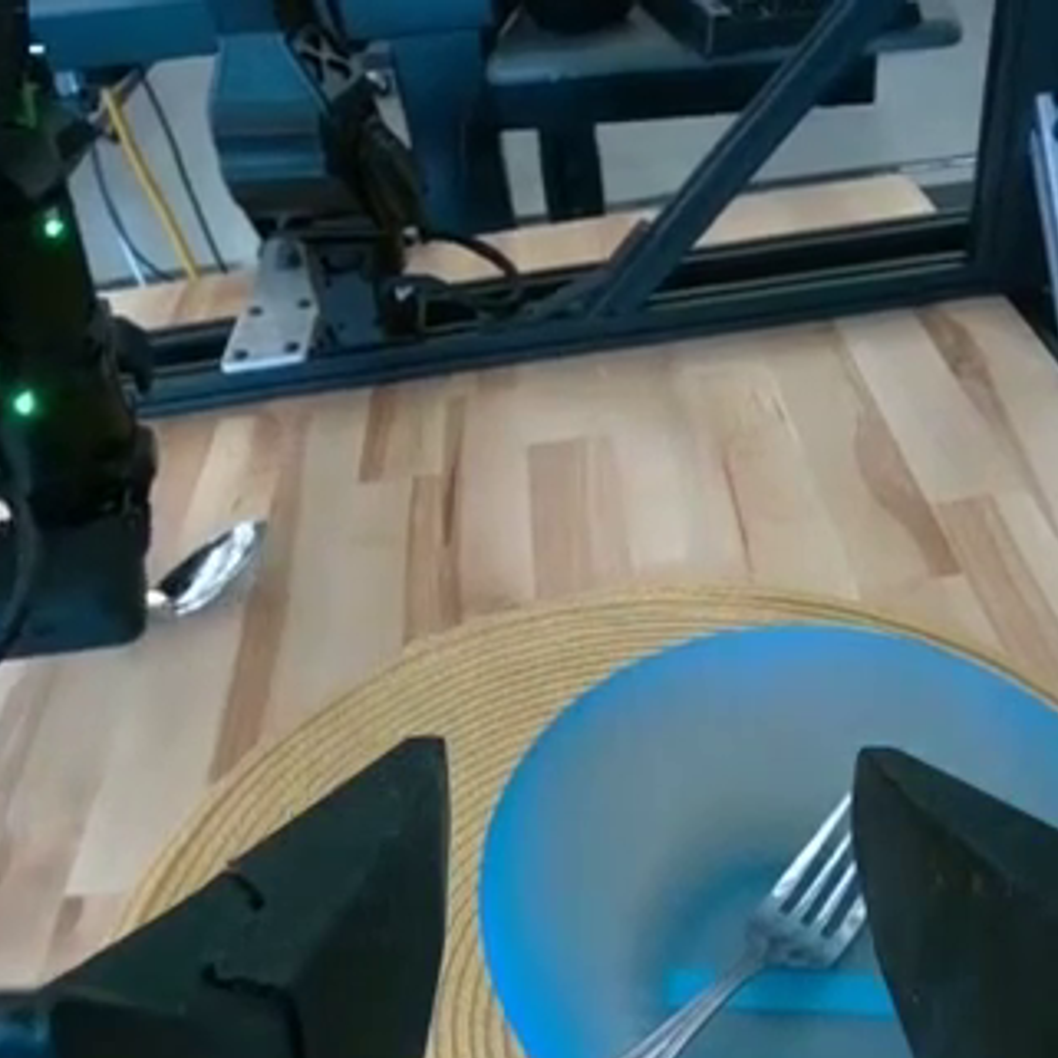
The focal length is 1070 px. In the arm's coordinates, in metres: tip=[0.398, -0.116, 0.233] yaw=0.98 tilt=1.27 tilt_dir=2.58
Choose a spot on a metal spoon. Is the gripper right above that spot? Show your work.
Metal spoon: at (202, 568)
Going straight down, the gripper lands: below the image
Offset right in the image ≈ -0.200 m
Offset up in the image ≈ 0.333 m
Image right, in the arm's axes = (cos(yaw), sin(yaw)) = (cos(0.98), sin(0.98)) = (0.557, 0.830)
Image up, in the arm's axes = (-sin(yaw), cos(yaw)) = (-0.830, 0.557)
Move = offset right × image right + offset up × image up = -0.200 × (0.557, 0.830) + 0.333 × (-0.830, 0.557) = (-0.388, 0.019) m
New position = tip + move = (0.398, -0.116) + (-0.388, 0.019) = (0.010, -0.097) m
Length of the move = √((-0.388)² + 0.019²) = 0.388 m
Lined up (within 0.02 m)? 0.388 ≥ 0.02, so no
